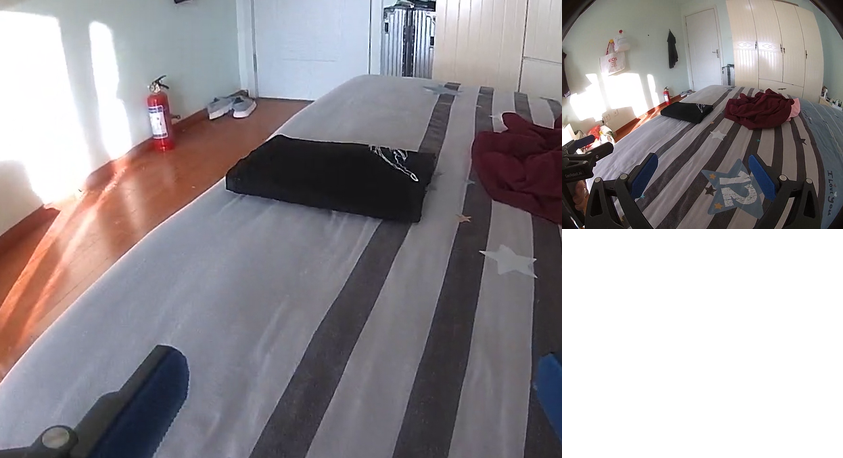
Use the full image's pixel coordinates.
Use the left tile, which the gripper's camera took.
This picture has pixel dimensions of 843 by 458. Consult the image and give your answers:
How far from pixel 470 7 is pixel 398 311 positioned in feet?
5.205

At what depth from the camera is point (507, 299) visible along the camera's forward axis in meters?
0.373

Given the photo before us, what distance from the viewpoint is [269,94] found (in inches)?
105.81

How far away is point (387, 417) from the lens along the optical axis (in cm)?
28.6

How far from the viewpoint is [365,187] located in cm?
55.6

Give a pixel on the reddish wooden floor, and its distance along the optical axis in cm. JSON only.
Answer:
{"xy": [103, 201], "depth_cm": 170.2}

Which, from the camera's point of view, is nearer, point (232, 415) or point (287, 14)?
point (232, 415)

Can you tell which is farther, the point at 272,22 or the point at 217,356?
the point at 272,22

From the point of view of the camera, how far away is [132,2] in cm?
171.8

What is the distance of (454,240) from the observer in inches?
18.36

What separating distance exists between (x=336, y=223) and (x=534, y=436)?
0.351 metres

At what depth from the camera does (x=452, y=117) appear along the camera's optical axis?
2.777ft

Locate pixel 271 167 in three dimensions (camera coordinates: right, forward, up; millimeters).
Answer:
(-16, 623, 91)

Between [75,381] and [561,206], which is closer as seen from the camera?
[75,381]

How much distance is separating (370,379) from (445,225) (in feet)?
0.856

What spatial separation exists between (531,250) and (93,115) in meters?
1.832

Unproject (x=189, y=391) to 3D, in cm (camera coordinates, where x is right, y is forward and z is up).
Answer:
(-8.2, 32.8, -13.6)

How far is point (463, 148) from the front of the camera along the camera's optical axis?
698 mm
